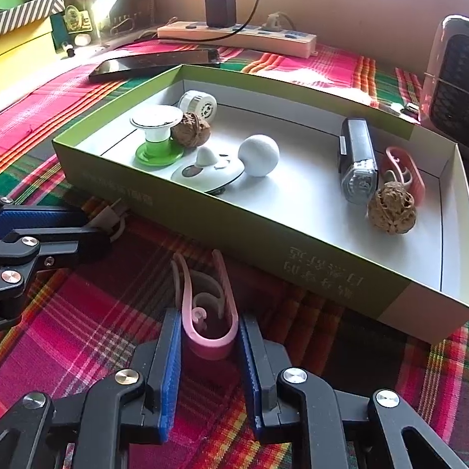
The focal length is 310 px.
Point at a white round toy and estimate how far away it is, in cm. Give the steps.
Position in the image: (259, 152)
Edge pixels: (250, 136), (268, 173)
Size in pixels = √((268 - 250)² + (173 - 136)²) = 41 px
True size ≈ 2.5 cm
Depth = focal length · true size / size in pixels = 310 · 2.5 / 41 = 18.9 cm
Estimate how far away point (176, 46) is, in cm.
42.0
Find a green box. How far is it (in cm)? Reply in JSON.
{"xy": [284, 204], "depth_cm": 17.3}
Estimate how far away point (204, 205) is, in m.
0.13
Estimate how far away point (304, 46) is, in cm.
35.1
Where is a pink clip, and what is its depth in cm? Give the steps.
Position in the image: (207, 348)
Edge pixels: (181, 310), (233, 297)
Size in pixels = √((233 - 181)² + (310 - 297)²) = 54 px
True size ≈ 2.0 cm
Depth = focal length · true size / size in pixels = 310 · 2.0 / 54 = 11.5 cm
